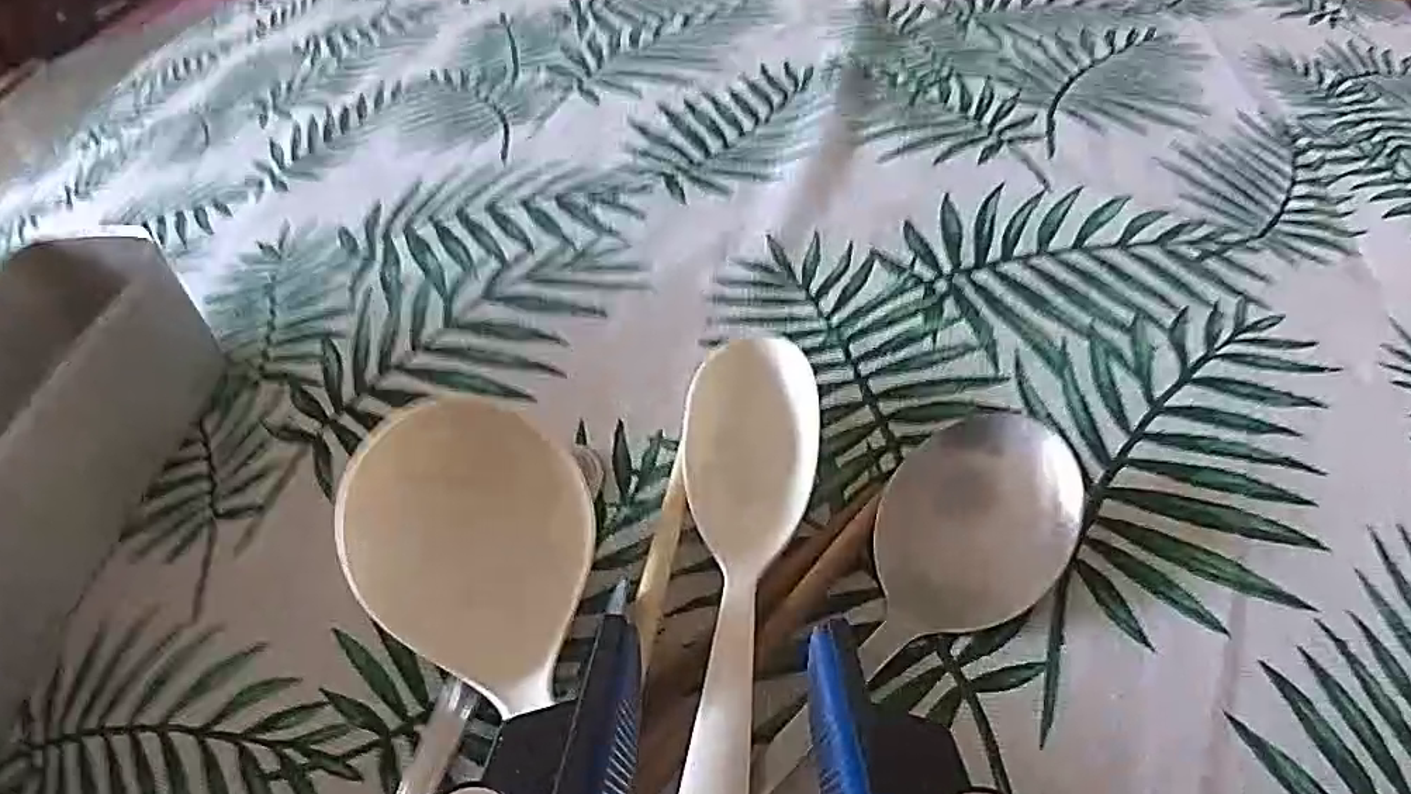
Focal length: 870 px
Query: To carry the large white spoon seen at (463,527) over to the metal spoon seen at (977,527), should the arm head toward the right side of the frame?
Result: Yes.
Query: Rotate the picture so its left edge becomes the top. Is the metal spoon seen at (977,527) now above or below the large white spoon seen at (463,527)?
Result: Below.
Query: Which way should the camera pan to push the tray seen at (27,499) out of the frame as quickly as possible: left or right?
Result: Right.
